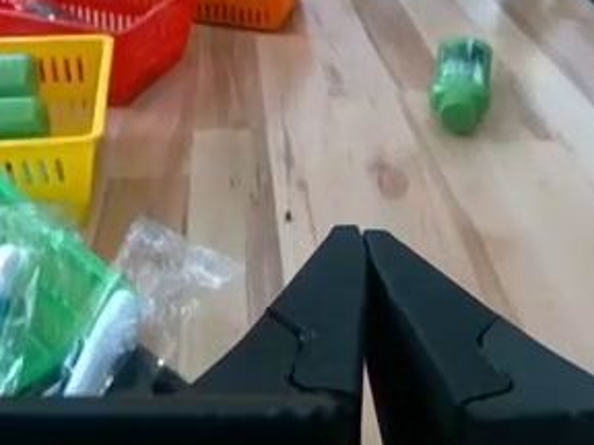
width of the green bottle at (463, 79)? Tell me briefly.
Around 4.1 centimeters, I'd say.
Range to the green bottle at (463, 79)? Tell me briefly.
Somewhere near 48.3 centimeters.
